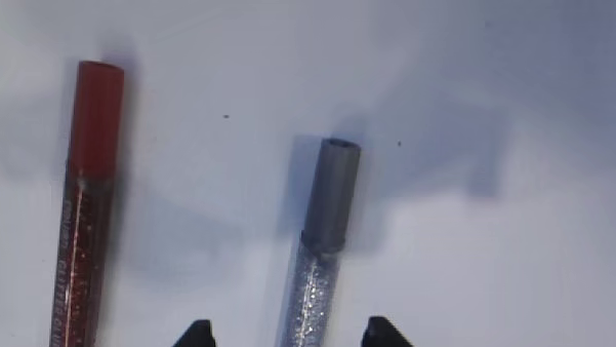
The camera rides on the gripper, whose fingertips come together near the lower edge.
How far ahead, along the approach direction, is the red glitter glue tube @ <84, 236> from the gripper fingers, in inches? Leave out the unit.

1.8

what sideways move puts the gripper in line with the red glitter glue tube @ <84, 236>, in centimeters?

6.2 left

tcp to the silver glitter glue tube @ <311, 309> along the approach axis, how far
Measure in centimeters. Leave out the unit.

3.5

